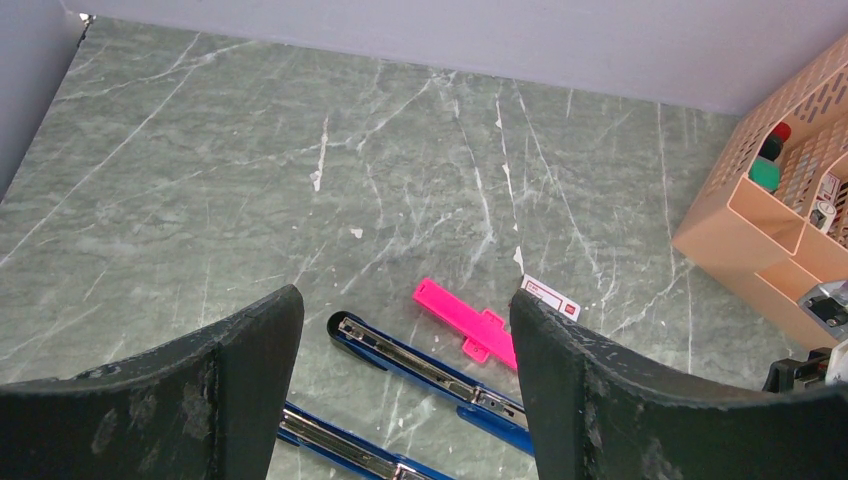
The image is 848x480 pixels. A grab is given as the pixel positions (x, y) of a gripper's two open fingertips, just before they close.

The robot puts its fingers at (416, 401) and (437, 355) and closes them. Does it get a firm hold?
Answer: Yes

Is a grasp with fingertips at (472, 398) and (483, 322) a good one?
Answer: No

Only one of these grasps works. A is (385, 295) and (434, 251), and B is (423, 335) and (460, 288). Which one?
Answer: B

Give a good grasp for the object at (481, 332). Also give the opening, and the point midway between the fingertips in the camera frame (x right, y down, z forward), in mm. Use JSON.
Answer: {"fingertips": [[448, 343], [486, 296]], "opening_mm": 65, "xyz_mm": [45, 75, 427]}

